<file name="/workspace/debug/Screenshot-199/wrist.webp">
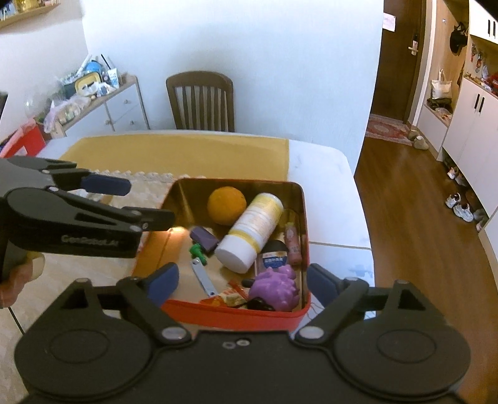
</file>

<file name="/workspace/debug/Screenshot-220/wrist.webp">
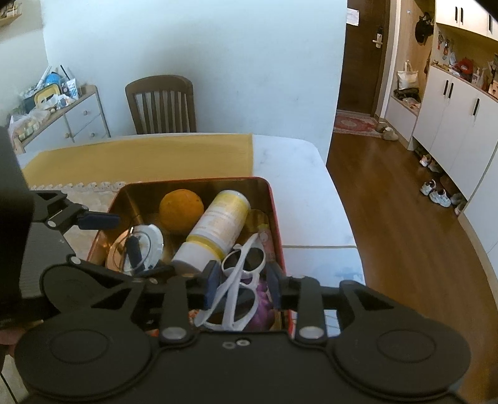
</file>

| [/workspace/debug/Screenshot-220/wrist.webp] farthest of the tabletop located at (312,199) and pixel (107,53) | pixel (107,53) |
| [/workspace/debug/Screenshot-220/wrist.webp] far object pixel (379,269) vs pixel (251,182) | pixel (379,269) |
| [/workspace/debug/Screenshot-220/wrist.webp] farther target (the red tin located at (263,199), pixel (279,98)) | pixel (279,98) |
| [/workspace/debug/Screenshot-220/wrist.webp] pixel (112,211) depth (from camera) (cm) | 23 |
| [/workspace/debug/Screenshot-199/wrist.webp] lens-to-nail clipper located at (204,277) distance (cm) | 26 |
